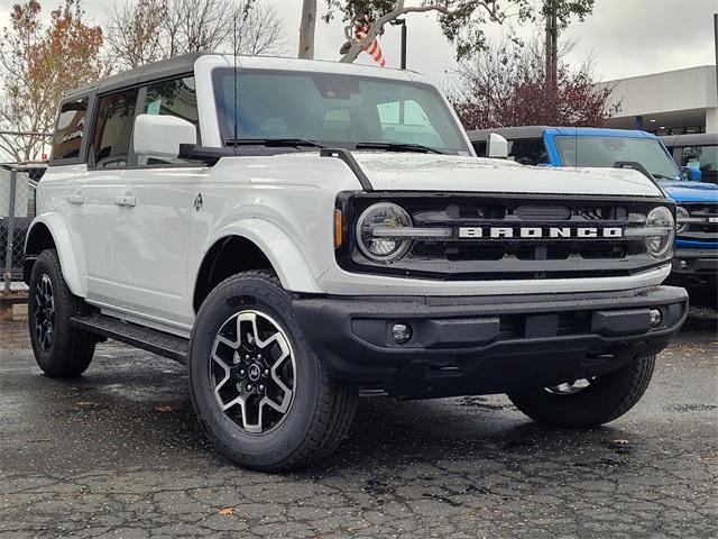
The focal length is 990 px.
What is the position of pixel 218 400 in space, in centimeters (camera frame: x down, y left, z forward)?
(60, 64, 452)

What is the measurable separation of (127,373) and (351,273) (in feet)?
12.4

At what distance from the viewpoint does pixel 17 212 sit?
11.5 m

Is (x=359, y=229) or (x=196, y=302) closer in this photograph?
(x=359, y=229)

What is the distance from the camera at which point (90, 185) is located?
6.18m

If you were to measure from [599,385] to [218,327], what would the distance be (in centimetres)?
206

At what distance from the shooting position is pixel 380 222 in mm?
3969

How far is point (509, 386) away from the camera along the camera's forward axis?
14.6 ft

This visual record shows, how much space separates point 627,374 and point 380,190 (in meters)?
1.88

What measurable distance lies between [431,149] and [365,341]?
202cm

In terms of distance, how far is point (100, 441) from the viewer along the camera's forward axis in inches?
195

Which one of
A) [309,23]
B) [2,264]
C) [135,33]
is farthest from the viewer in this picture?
[135,33]

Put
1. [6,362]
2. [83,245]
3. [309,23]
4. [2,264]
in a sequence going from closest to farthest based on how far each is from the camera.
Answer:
[83,245] < [6,362] < [2,264] < [309,23]

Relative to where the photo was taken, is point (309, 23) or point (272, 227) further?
point (309, 23)

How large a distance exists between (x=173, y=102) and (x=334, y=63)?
96cm

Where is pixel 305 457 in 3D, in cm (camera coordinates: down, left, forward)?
(80, 23, 418)

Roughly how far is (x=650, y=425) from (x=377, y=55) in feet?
53.9

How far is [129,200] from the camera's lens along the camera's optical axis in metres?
5.61

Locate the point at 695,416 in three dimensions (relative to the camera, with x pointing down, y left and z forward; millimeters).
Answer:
(848, -1947, 5719)

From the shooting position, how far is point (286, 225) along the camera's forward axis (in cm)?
423

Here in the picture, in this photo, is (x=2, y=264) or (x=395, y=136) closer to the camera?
(x=395, y=136)

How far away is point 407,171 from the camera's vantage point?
13.6ft

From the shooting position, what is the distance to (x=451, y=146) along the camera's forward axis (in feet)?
18.9
